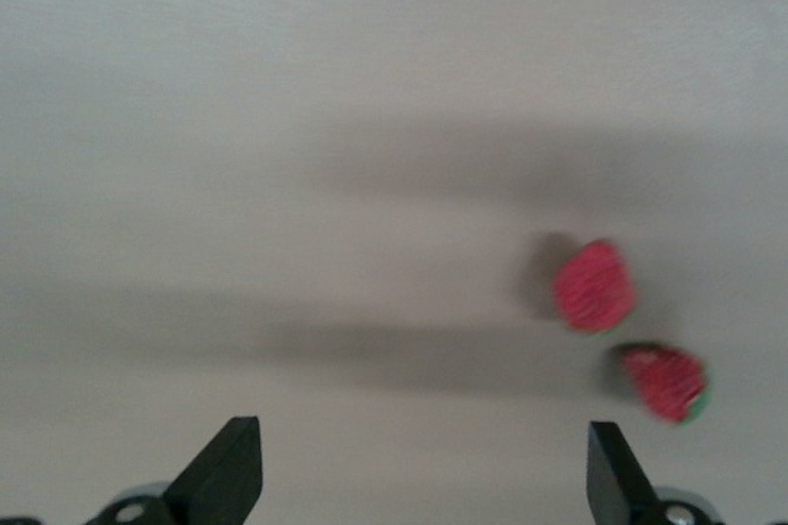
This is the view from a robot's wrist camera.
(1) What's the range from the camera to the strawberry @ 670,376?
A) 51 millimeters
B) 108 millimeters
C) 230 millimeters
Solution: C) 230 millimeters
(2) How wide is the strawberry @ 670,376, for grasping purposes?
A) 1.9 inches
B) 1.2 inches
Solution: B) 1.2 inches
